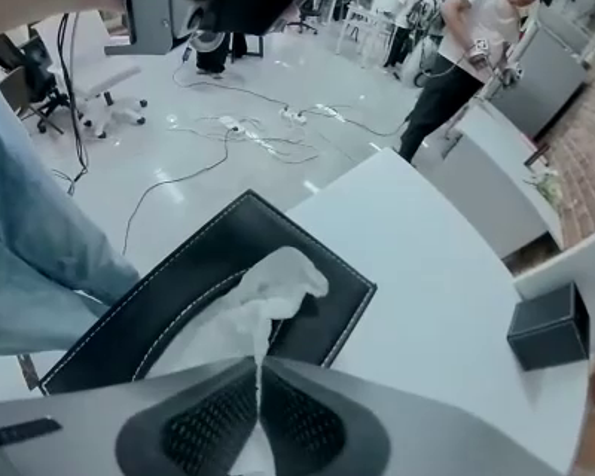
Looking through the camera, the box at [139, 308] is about 12.4 centimetres away.
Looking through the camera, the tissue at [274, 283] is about 14.4 centimetres away.
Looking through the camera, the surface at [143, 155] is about 113.6 centimetres away.
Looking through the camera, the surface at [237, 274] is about 14.8 centimetres away.
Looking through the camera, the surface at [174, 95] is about 145.8 centimetres away.
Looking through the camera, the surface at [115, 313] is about 11.7 centimetres away.
